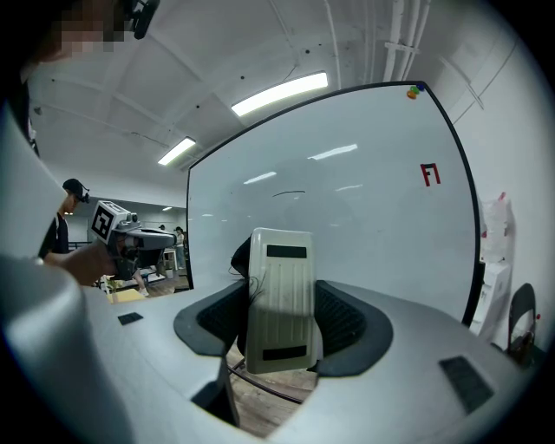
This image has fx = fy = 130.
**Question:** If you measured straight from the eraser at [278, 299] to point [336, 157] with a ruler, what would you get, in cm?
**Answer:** Looks like 37.4 cm.

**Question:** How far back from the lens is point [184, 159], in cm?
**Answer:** 354.7 cm.

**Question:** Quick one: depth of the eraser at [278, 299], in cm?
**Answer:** I'd estimate 8.8 cm.

